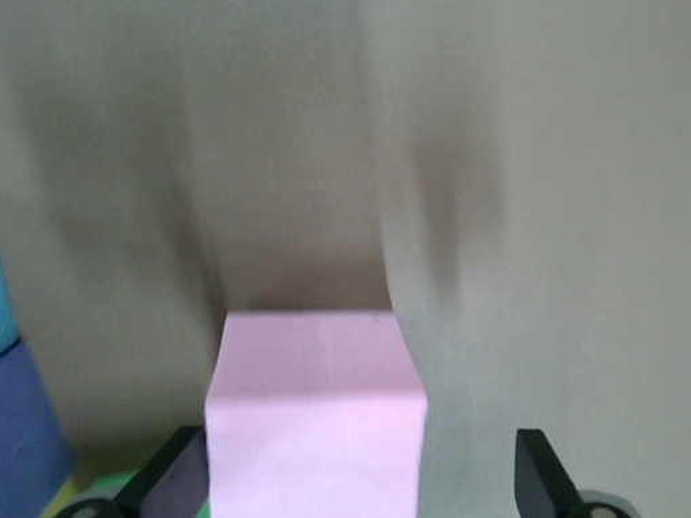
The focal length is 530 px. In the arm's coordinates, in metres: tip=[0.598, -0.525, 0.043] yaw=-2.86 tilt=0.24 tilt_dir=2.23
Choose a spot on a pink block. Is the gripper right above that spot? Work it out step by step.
Pink block: pixel (316, 439)
Where the gripper would land: (361, 458)
Error right in the picture ≈ -0.011 m
Error up in the picture ≈ 0.018 m
Picture right, in the arm's axes = (cos(yaw), sin(yaw)) = (cos(-2.86), sin(-2.86)) = (-0.961, -0.278)
Picture up, in the arm's axes = (-sin(yaw), cos(yaw)) = (0.278, -0.961)
Move = error right × picture right + error up × picture up = -0.011 × (-0.961, -0.278) + 0.018 × (0.278, -0.961) = (0.016, -0.014) m
Goal = tip + move = (0.598, -0.525) + (0.016, -0.014) = (0.614, -0.539) m
Length of the move = √(0.016² + (-0.014)²) = 0.021 m
Lined up (within 0.02 m)? 0.021 ≥ 0.02, so no
